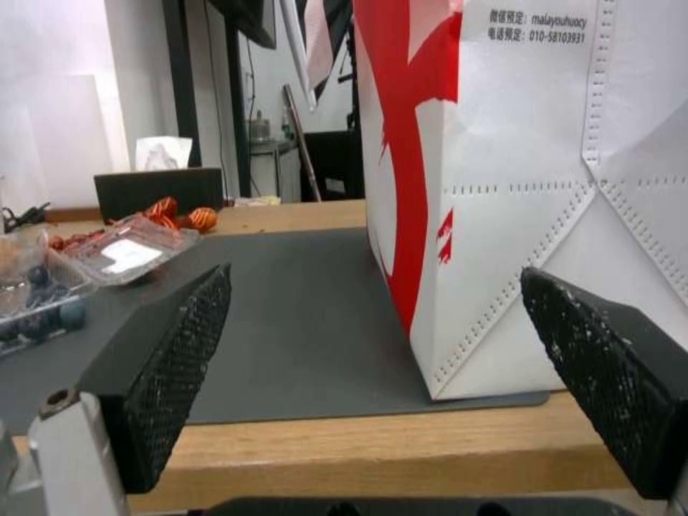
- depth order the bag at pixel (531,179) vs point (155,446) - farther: The bag at pixel (531,179)
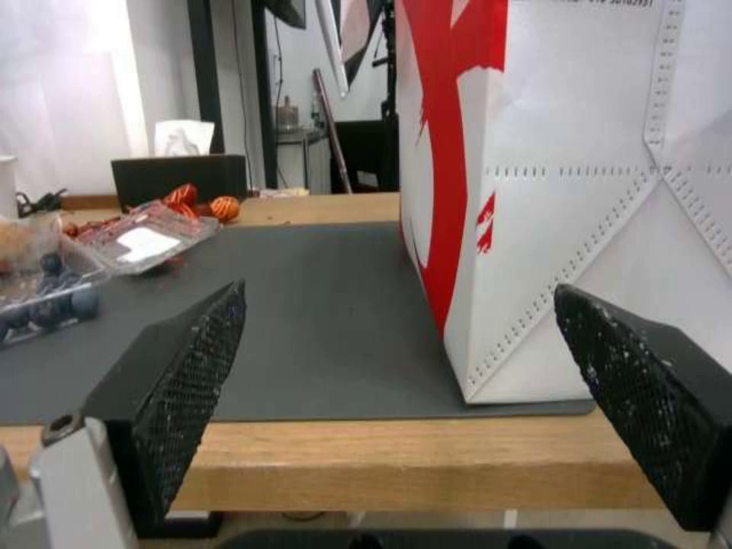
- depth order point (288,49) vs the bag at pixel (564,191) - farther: Point (288,49)
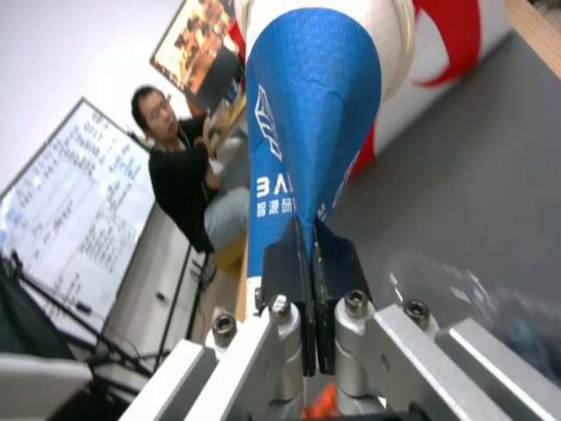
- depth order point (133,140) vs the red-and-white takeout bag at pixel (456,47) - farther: Point (133,140)
